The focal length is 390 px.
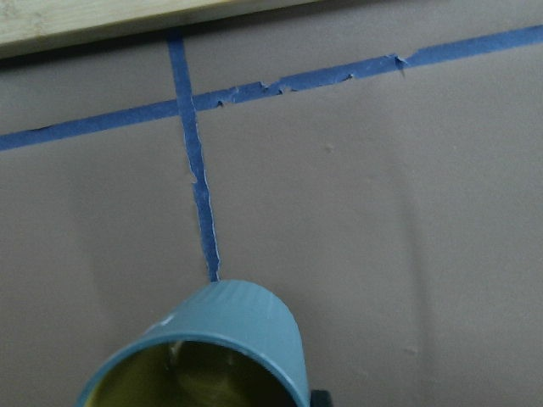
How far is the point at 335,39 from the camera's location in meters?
0.227

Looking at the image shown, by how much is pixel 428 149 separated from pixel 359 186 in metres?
0.043

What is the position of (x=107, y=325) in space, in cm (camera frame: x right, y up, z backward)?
(-10.3, -7.7, -24.4)

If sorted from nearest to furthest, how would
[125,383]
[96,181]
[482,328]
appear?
[125,383] → [482,328] → [96,181]

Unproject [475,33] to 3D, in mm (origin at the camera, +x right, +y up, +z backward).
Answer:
(114, 95, -219)

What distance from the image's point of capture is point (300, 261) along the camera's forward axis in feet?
0.759

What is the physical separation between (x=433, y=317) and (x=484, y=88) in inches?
5.21

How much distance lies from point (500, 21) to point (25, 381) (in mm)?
360

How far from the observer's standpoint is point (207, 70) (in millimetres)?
235

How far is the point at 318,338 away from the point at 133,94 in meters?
0.184

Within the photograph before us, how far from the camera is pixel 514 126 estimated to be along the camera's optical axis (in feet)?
0.715

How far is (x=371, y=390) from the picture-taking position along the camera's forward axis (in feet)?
0.748

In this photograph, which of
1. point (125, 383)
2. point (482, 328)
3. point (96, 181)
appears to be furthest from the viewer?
point (96, 181)

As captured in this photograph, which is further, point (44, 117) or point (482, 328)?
point (44, 117)

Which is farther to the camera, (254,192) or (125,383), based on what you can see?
(254,192)

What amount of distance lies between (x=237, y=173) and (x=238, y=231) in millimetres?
34

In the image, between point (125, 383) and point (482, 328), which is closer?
point (125, 383)

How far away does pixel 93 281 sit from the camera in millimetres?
244

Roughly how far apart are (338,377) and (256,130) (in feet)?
0.504

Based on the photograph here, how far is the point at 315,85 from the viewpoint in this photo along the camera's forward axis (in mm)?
228

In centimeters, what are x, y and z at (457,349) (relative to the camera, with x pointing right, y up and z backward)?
(10.5, -8.4, -22.3)

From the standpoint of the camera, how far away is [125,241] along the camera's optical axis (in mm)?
242

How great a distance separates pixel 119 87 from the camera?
24.0 centimetres
